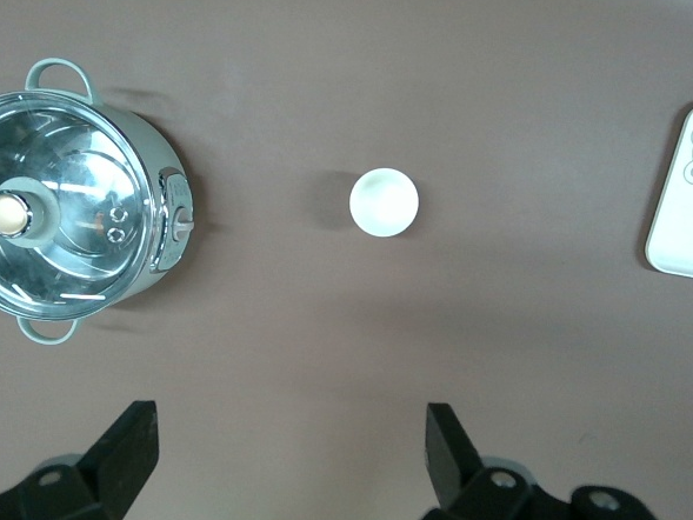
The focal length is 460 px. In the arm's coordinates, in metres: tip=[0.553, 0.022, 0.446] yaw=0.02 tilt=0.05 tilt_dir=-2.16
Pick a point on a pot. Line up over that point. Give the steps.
Pot: at (30, 239)
Where the gripper would land: (322, 258)
Gap right in the picture ≈ -0.279 m
Gap up in the picture ≈ 0.046 m
Picture right, in the arm's axes = (cos(yaw), sin(yaw)) = (cos(0.02), sin(0.02)) = (1.000, 0.020)
Picture up, in the arm's axes = (-sin(yaw), cos(yaw)) = (-0.020, 1.000)
Move = gap right × picture right + gap up × picture up = -0.279 × (1.000, 0.020) + 0.046 × (-0.020, 1.000) = (-0.280, 0.040) m
Target = tip + move = (0.553, 0.022) + (-0.280, 0.040) = (0.273, 0.062) m
Distance to move = √((-0.280)² + 0.040²) = 0.283 m
Lined up before the move (within 0.02 m)? 0.283 ≥ 0.02, so no
